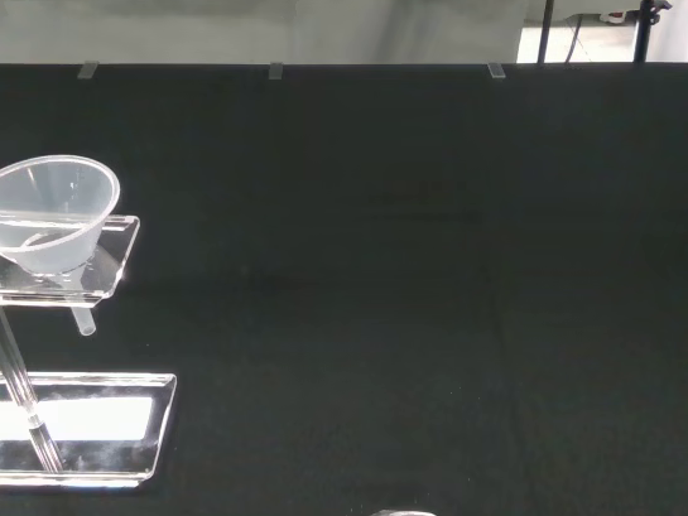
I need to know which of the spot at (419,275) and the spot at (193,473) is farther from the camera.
spot at (419,275)
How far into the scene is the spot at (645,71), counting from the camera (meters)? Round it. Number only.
1.05
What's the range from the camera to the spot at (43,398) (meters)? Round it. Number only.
0.62
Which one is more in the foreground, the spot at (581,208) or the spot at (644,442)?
spot at (644,442)
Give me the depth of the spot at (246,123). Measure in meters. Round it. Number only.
0.94
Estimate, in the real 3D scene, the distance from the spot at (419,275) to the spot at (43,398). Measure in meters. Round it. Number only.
0.34
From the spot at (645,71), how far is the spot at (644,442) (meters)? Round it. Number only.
0.63
